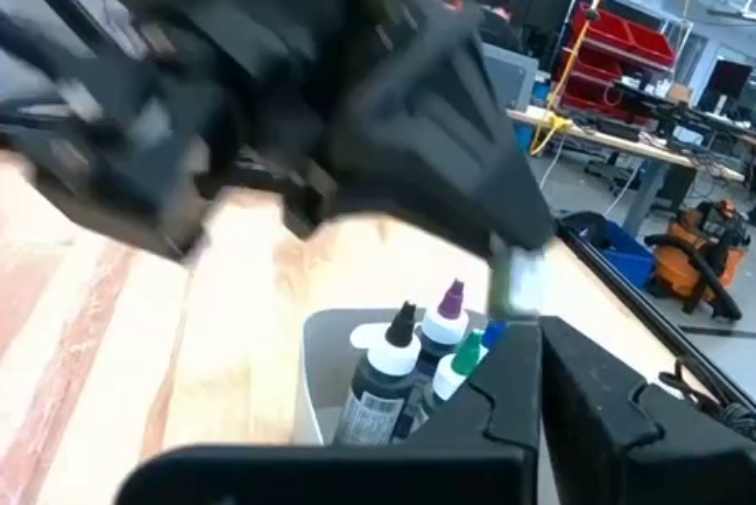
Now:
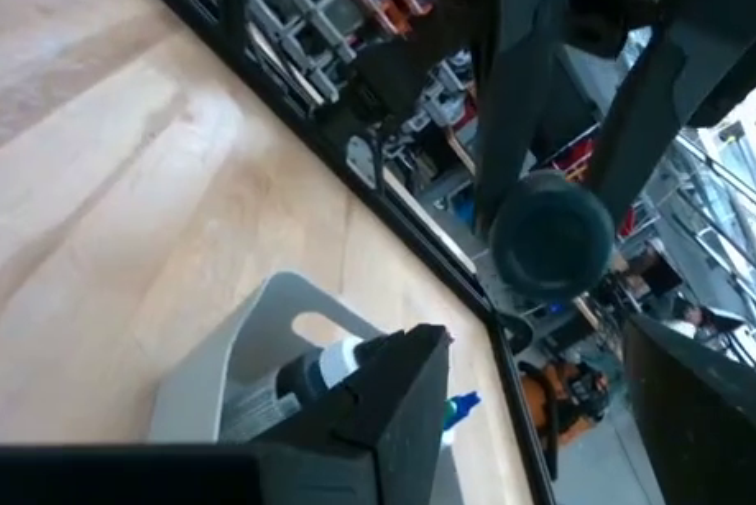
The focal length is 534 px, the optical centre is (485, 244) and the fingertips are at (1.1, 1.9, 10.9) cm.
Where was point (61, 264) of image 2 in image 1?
[179, 397]
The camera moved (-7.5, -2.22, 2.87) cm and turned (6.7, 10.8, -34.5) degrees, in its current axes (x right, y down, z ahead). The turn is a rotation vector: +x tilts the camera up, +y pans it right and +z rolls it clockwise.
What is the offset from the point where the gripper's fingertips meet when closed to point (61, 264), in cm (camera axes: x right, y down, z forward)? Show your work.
Match in image 1: (179, 397)
Lens distortion: small
Without the rotation = (179, 397) rotated by (-6.7, -10.8, 34.5) degrees = (-38, 219)
Shift in x = -38 - 61 = -99 px
Pixels from centre = -38 - 485 = -523 px
Depth = (focal length * move right - pixels from centre * move ahead) / shift = (534 * (-7.5) - (-523) * 2.87) / (-99) = (-4005 - (-1501.01)) / (-99) = -2503.99 / (-99) = 25.3 cm
Right of the camera: about -20.3 cm
Down from the camera: about 0.9 cm
From the fingertips = (right, down, depth) - fingertips = (-20.3, 0.9, 25.3) - (1.1, 1.9, 10.9) = (-21.4, -1.0, 14.4) cm
Would closing now pinch that exact spot? no
